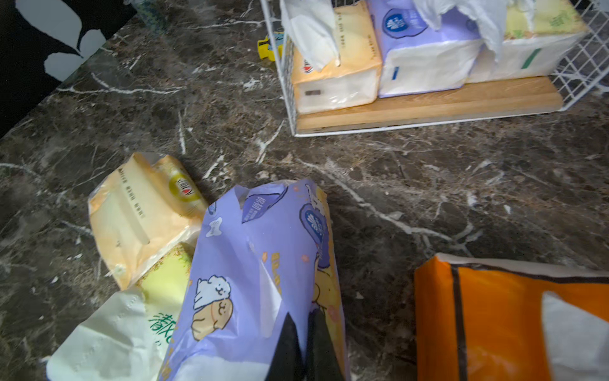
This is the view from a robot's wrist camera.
depth to the surface at (233,250)	129 millimeters
the surface at (378,267) depth (from camera)	201 millimeters
the surface at (172,63) to the surface at (233,250) straight line	417 millimeters
closer: the surface at (97,126) or the surface at (546,230)	The surface at (546,230)
the surface at (334,243) depth estimate	217 millimeters
range to the surface at (172,63)	392 millimeters
the surface at (229,242) depth from viewpoint	134 millimeters
distance from the surface at (546,230) to the surface at (229,242)	275 millimeters
